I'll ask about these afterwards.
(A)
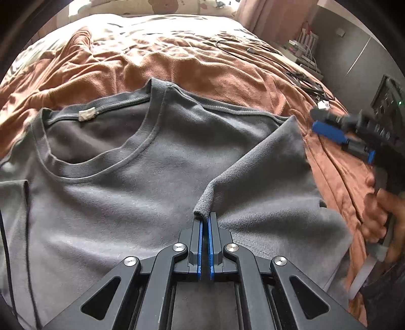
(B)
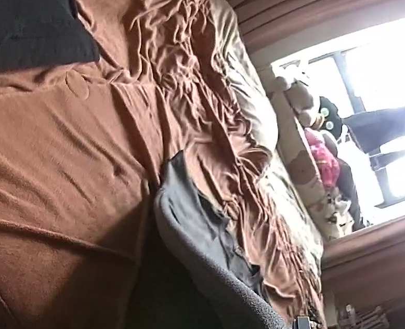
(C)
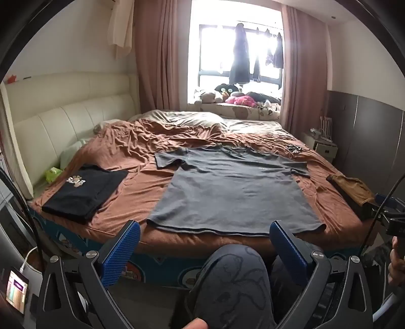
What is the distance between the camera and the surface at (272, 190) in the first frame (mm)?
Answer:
151
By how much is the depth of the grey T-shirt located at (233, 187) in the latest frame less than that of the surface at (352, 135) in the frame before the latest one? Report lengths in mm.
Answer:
1558
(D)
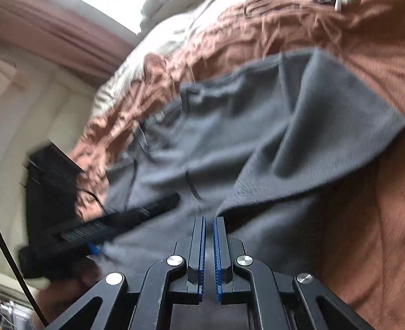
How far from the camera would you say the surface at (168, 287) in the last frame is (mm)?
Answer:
68
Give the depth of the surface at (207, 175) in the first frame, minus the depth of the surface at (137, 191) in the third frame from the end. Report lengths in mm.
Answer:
-351
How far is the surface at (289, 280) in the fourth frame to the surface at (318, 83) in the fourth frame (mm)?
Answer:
159
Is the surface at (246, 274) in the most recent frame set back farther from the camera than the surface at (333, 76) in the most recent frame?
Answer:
No
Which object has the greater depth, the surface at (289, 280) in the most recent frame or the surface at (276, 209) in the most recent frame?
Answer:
surface at (276, 209) in the most recent frame
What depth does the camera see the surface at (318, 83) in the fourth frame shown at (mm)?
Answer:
148
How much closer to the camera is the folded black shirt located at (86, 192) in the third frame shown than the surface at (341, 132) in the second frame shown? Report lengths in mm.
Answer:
1844
